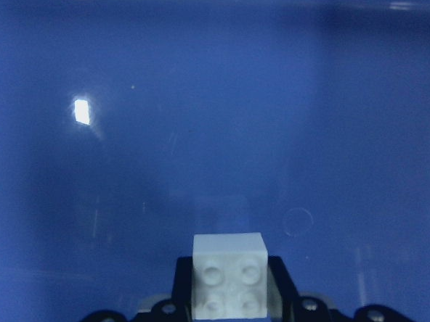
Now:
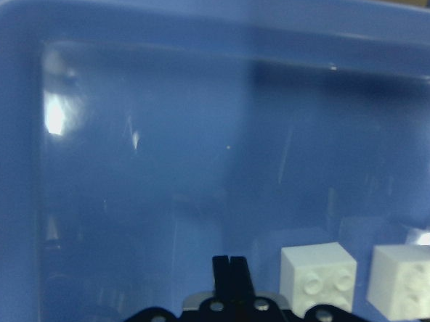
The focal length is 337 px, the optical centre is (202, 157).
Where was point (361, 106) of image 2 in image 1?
[268, 38]
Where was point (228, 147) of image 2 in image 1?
[134, 87]
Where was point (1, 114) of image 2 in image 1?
out of view
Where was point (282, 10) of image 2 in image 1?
out of view
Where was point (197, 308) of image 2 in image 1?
on the gripper
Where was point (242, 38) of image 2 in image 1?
out of view
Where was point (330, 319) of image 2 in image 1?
on the gripper
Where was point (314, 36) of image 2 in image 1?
out of view
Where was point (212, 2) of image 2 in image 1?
out of view
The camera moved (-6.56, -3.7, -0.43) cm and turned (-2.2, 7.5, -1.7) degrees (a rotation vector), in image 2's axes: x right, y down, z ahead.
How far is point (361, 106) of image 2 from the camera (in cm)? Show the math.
In image 1: (268, 38)
Lens distortion: small
Corrected for the turn = (268, 38) rotated by (2.2, -7.5, 1.7) degrees = (227, 27)
Shift in x = 227 - 361 = -134 px
Pixels from centre = 227 - 202 = 25 px
Depth = (focal length · move right - pixels from centre · move ahead) / shift = (337 · (-6.56) - 25 · (-0.43)) / (-134) = (-2210.72 - (-10.75)) / (-134) = -2199.97 / (-134) = 16.4 cm
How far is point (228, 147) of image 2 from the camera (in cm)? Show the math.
In image 1: (134, 87)
Lens distortion: small
Corrected for the turn = (134, 87) rotated by (2.2, -7.5, 1.7) degrees = (88, 68)
Shift in x = 88 - 228 = -140 px
Pixels from centre = 88 - 202 = -114 px
Depth = (focal length · move right - pixels from centre · move ahead) / shift = (337 · (-6.56) - (-114) · (-0.43)) / (-140) = (-2210.72 - 49.02) / (-140) = -2259.74 / (-140) = 16.1 cm
